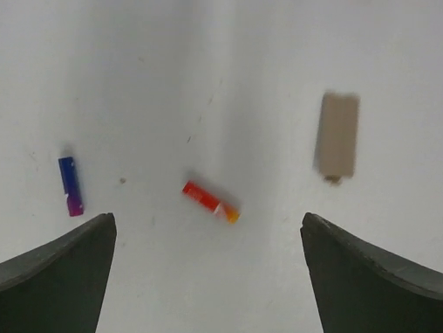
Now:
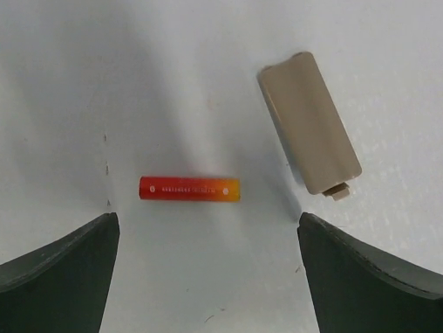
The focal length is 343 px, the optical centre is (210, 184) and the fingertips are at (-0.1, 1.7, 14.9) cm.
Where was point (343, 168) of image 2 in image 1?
[343, 167]
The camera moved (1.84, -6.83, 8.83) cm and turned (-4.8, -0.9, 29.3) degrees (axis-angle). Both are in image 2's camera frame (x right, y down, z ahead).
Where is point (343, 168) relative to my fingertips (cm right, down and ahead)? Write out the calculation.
Match in image 1: (343, 167)
Lens distortion: small
With the camera's turn undone = (343, 167) rotated by (4.8, 0.9, -29.3) degrees = (318, 73)
Parallax in y = 73 - 168 = -95 px
Pixels from centre = 73 - 184 = -111 px
Depth = (focal length × move down - pixels from centre × move ahead) / parallax = (343 × (-6.83) - (-111) × 8.83) / (-95) = (-2342.69 - (-980.13)) / (-95) = -1362.56 / (-95) = 14.3 cm
Right of the camera = (x - centre x) × depth / focal length = (343 - 210) × 14.3 / 343 = 5.5 cm
Down from the camera = (y - centre y) × depth / focal length = (168 - 184) × 14.3 / 343 = -0.7 cm
From the fingertips = (right, down, depth) - fingertips = (5.5, -0.7, 14.3) - (-0.1, 1.7, 14.9) = (5.6, -2.4, -0.6) cm
Would the fingertips close on that exact spot? no
